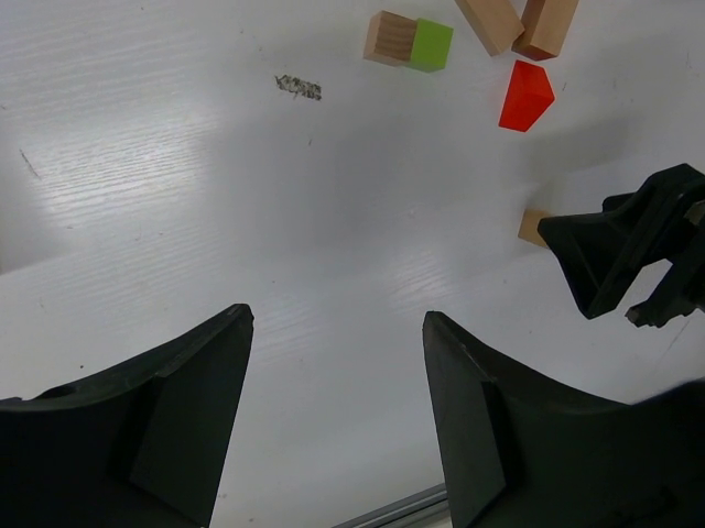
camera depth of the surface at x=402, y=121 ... 0.31 m
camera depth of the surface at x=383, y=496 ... 0.42 m
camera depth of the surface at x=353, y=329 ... 0.35 m
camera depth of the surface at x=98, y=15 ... 0.25 m
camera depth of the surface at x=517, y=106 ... 0.31 m
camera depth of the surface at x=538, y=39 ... 0.29 m
